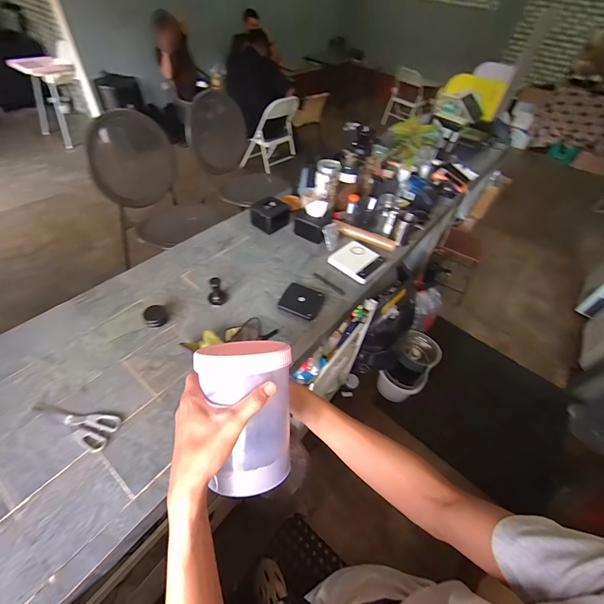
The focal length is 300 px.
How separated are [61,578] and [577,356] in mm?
2940

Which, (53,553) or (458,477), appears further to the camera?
(458,477)

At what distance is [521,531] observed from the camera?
0.308 meters

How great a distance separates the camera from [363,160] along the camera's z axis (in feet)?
4.524

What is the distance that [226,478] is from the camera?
376 mm

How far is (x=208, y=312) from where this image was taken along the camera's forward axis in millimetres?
939

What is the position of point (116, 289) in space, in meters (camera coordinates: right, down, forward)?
(-0.598, -0.040, 0.980)

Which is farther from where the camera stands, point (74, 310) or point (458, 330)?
point (458, 330)

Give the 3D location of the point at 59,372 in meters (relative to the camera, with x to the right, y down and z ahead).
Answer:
(-0.617, 0.179, 0.771)

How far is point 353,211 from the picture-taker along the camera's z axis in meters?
1.305

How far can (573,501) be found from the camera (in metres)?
1.549

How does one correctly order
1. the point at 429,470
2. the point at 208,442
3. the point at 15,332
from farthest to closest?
the point at 15,332, the point at 429,470, the point at 208,442

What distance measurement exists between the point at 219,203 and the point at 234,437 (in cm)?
179.3

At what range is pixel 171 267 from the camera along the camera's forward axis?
1.058 m

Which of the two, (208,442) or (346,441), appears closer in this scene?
(208,442)

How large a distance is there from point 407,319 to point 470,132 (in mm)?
1379

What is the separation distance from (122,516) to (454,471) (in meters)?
1.699

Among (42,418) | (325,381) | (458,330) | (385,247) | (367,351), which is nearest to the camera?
(42,418)

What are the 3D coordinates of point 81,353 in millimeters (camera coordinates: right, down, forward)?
(-591, 138, 812)

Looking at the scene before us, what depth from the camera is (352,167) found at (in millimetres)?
1270

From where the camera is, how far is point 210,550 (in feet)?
1.066

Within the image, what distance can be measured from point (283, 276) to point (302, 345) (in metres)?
0.294

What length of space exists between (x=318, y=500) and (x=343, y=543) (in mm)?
200
